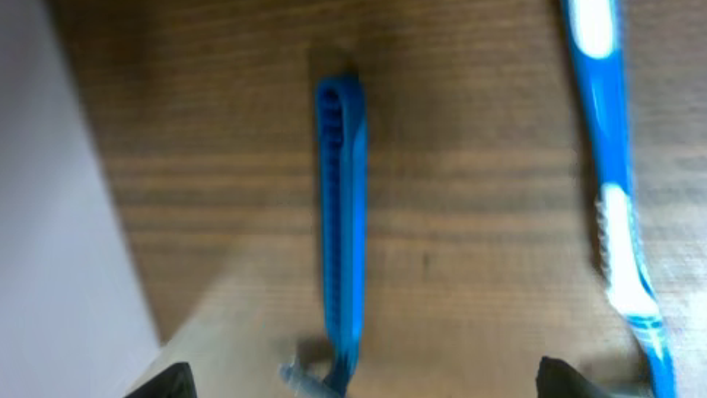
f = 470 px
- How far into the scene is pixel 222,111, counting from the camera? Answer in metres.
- About 0.148 metres
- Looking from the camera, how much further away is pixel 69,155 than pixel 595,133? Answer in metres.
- About 0.040 metres
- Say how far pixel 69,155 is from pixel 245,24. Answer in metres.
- About 0.075 metres
